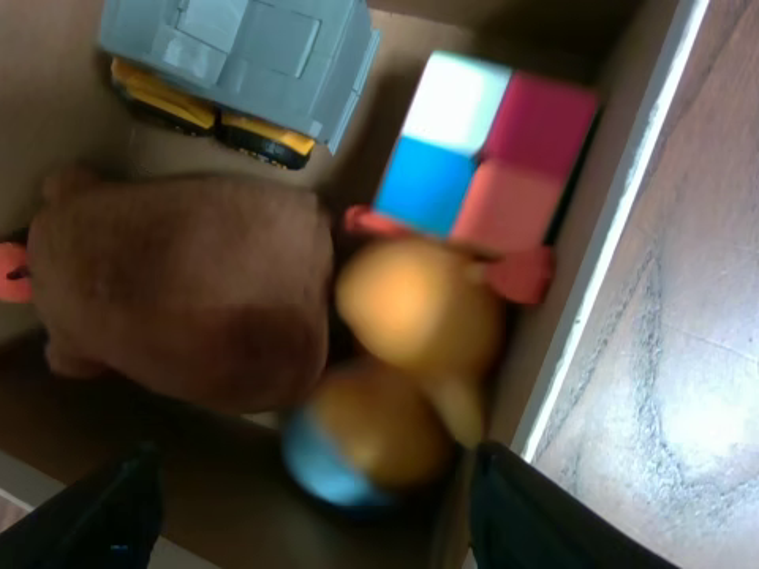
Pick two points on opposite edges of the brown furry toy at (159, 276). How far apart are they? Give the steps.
True size ≈ 6.4 cm
Edge pixels: (154, 391), (165, 178)
Size in pixels = sqrt((165 - 154)^2 + (391 - 178)^2) = 213 px
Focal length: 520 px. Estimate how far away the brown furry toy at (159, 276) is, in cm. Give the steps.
Distance = focal length * true size / size in pixels = 520 * 6.4 / 213 = 15.6 cm
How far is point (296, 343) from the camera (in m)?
0.15
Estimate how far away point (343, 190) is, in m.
0.21
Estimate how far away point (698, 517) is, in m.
0.18
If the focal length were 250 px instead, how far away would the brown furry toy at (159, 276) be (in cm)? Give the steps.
Distance = focal length * true size / size in pixels = 250 * 6.4 / 213 = 7.5 cm
